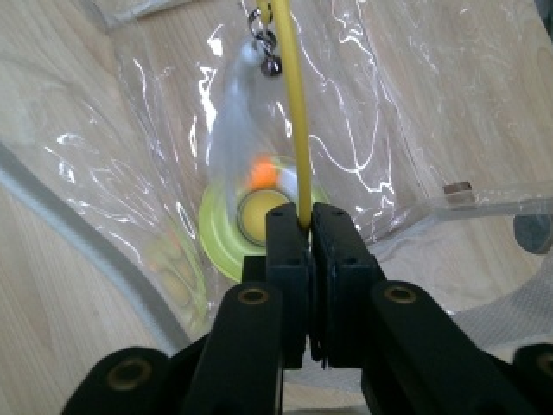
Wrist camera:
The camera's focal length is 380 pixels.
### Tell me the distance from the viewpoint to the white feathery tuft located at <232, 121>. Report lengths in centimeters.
Roughly 29.1 centimeters from the viewpoint.

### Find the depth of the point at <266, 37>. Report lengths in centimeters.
It's 29.3 centimeters away.

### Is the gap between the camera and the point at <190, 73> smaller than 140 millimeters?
no

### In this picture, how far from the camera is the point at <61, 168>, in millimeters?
Looks like 273 millimeters.

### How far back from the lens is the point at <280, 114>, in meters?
The camera is 0.295 meters from the point at <280, 114>.

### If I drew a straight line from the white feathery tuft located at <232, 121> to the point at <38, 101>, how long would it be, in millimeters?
142 millimeters or so.

